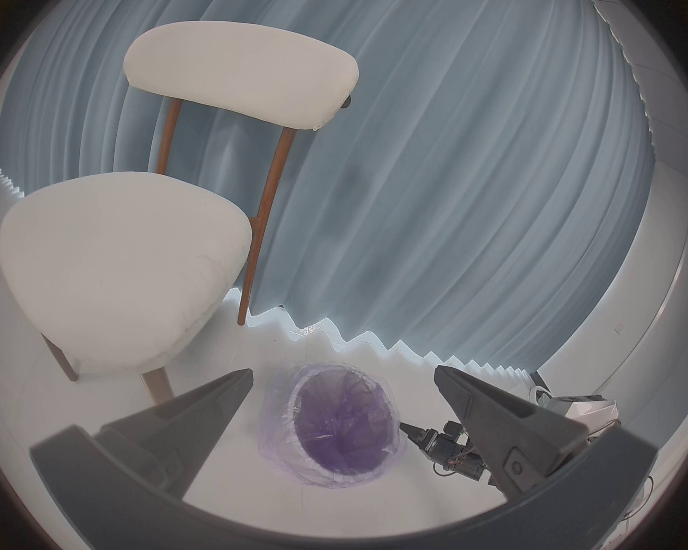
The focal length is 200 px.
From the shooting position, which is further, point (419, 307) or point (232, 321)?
point (419, 307)

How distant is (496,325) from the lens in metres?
0.85

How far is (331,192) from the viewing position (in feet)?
1.76

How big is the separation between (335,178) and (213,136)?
0.36m

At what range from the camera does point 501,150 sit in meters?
0.45

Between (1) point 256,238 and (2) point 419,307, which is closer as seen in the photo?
(1) point 256,238

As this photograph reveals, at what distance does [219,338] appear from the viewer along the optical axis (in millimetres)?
549

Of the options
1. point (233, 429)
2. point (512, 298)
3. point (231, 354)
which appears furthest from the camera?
point (512, 298)

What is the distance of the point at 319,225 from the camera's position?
0.59 m

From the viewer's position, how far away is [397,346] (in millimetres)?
918

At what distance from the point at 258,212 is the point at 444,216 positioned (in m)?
0.52

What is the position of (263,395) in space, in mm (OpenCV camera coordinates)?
(-228, 346, 482)

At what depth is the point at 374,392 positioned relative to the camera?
0.45 metres

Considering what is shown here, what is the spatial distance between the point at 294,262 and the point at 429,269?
0.51 meters

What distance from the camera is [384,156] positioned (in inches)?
18.27

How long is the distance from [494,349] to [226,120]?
1581 millimetres

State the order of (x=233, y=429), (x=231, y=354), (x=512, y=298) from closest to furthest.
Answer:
(x=233, y=429) → (x=231, y=354) → (x=512, y=298)

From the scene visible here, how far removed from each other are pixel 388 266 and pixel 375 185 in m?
0.29

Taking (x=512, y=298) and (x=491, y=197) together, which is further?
(x=512, y=298)

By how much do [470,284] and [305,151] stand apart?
79.4cm

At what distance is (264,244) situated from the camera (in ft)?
1.69

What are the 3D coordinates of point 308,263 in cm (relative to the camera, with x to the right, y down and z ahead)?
(-11.6, -3.9, 63.7)

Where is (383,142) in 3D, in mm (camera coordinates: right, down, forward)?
(106, -348, 450)
